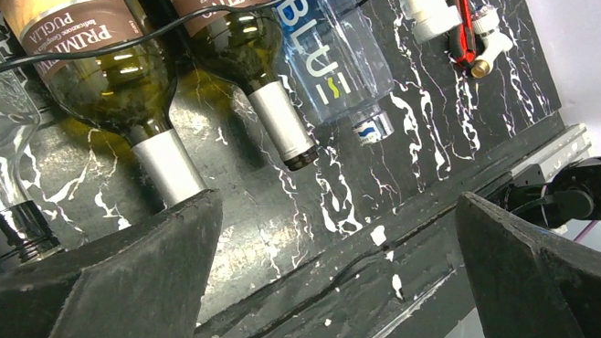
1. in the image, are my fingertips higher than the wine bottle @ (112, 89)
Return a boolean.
False.
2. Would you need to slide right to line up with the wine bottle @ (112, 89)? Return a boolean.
False
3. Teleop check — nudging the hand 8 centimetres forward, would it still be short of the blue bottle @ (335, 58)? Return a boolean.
True
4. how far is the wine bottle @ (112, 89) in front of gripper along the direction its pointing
9.4 centimetres.
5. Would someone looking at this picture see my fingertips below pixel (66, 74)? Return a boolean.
True.
